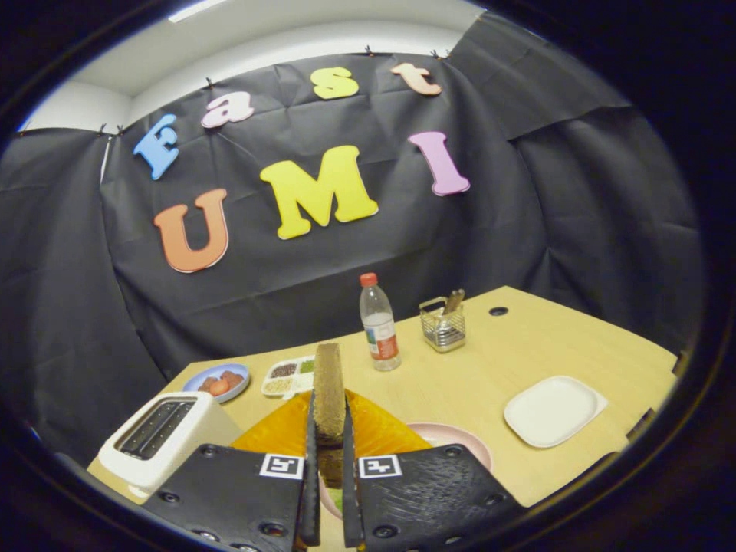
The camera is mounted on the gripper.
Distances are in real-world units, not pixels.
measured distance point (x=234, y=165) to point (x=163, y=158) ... 36cm.
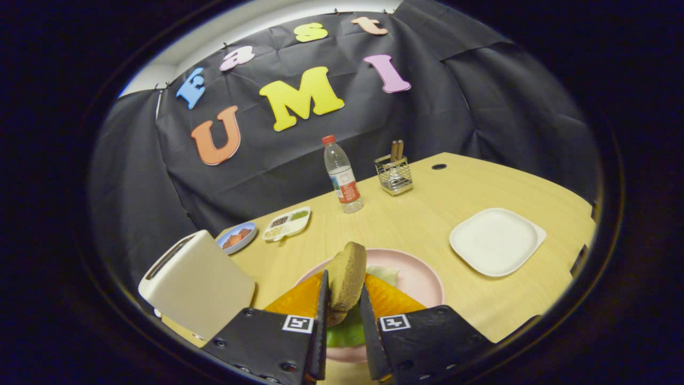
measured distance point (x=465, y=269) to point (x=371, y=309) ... 18cm.
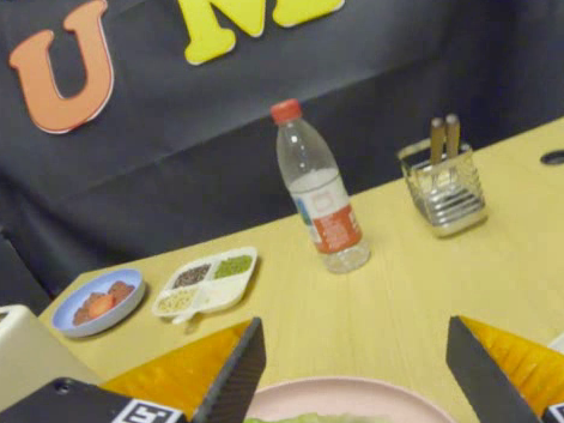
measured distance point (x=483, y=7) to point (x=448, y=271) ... 67cm.
